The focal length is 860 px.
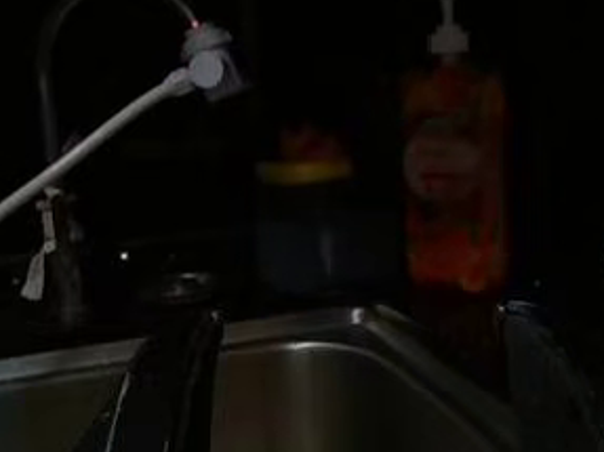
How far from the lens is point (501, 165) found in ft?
2.440

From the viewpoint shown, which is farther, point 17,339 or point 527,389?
point 17,339

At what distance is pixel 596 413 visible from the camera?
3.26 inches

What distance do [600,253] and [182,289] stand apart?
0.414 m

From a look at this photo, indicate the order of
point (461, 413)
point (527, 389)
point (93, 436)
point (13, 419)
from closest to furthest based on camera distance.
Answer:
1. point (93, 436)
2. point (527, 389)
3. point (461, 413)
4. point (13, 419)

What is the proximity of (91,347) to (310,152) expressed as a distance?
0.863 ft

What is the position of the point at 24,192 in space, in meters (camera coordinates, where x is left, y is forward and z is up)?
(0.211, 0.642, 0.026)

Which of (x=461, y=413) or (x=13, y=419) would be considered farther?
(x=13, y=419)

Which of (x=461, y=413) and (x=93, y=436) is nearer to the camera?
(x=93, y=436)

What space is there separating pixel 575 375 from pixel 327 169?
705mm

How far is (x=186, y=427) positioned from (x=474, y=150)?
675 millimetres

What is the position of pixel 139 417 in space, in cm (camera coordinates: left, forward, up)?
(1.6, 8.2, -1.8)

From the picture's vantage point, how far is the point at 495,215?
747mm

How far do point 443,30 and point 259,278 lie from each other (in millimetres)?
294

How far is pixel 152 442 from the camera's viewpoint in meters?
0.079

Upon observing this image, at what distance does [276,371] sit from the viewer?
0.746 metres

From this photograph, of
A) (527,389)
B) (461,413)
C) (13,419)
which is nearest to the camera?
(527,389)

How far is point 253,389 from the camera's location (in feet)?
2.442

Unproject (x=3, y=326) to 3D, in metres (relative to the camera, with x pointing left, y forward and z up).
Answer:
(0.269, 0.761, -0.090)

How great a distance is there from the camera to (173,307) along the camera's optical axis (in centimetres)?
78.7

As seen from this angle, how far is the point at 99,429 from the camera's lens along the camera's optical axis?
0.082m

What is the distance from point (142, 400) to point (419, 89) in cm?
68.8

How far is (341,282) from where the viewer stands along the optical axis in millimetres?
819
